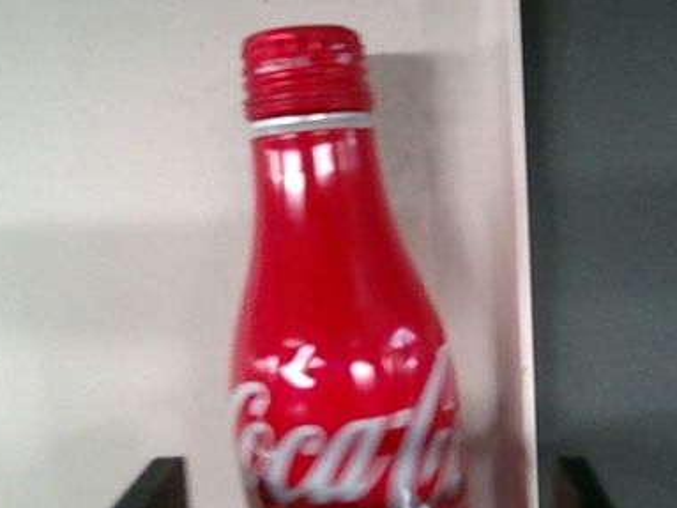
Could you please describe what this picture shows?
A shiny red Coca-Cola bottle with a red cap lies on an off-white surface with a raised edge, with a dark grey area to the right and dark gripper tips at the bottom.
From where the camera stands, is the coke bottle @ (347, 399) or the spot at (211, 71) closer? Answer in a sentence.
It's the coke bottle @ (347, 399).
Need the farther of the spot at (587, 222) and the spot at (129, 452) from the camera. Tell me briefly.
The spot at (129, 452).
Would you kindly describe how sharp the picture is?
Slightly blurry and grainy
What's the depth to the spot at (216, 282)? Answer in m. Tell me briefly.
Maybe 0.195 meters.
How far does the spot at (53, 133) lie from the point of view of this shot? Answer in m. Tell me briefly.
Approximately 0.197 meters.
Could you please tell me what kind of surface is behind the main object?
A plain, off-white surface with a raised edge
